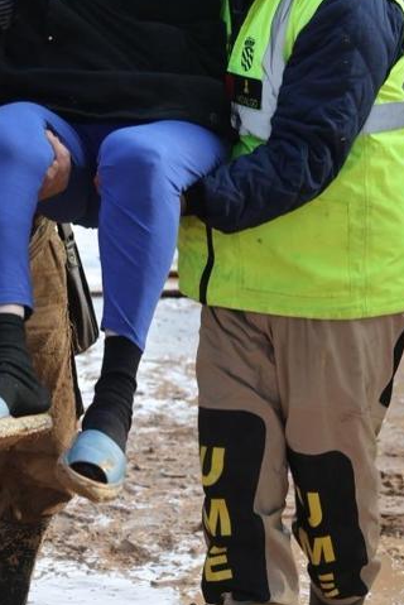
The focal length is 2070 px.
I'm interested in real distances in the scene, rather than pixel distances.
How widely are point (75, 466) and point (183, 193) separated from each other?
562 mm

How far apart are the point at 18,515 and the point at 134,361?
0.75 m

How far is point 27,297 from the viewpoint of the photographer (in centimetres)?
377

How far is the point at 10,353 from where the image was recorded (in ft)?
12.1

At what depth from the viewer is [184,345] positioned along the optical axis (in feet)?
27.1

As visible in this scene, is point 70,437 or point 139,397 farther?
point 139,397

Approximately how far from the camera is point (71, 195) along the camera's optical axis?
398 cm

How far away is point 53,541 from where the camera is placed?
571 cm

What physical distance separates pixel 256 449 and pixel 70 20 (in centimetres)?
90

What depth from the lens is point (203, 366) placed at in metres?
4.07

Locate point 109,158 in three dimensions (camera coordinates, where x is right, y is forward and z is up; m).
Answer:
(-0.17, 3.80, 0.26)

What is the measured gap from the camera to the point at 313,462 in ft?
13.2

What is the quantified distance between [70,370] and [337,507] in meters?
0.71

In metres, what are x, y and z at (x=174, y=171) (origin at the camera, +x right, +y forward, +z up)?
(-0.05, 3.79, 0.24)

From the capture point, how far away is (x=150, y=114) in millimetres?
3956

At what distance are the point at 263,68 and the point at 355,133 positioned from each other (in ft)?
0.75

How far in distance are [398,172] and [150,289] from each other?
579 mm

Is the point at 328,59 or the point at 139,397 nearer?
the point at 328,59

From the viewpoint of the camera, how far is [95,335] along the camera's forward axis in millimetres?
4570

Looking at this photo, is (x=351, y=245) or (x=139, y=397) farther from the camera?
(x=139, y=397)

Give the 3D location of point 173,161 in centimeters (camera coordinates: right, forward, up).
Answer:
(-5, 379, 26)
